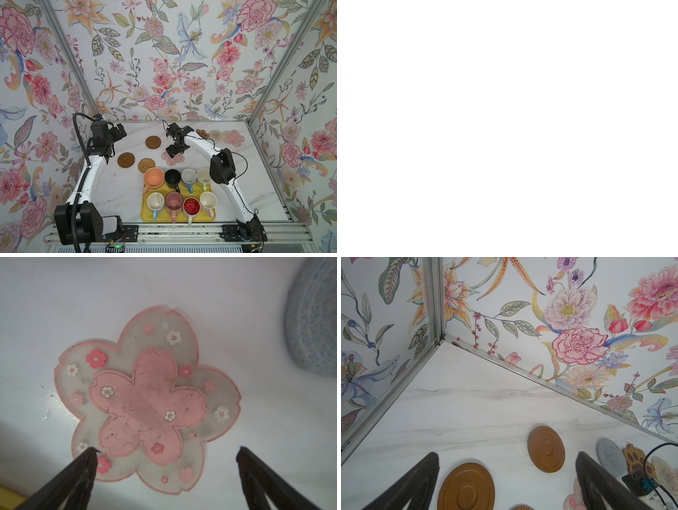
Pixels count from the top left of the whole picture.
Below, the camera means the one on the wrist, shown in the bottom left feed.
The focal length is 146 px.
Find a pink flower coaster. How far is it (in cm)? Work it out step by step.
Location: (147, 403)
Edges: (94, 341), (198, 479)
Apparent size = sqrt((198 - 94)**2 + (479 - 341)**2) = 173 px
Physical size ~ 15.2 cm
Distance = focal length * physical size / apparent size = 146 * 15.2 / 173 = 12.8 cm
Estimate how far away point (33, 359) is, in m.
0.115
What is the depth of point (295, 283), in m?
0.110
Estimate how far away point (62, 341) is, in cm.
11.3
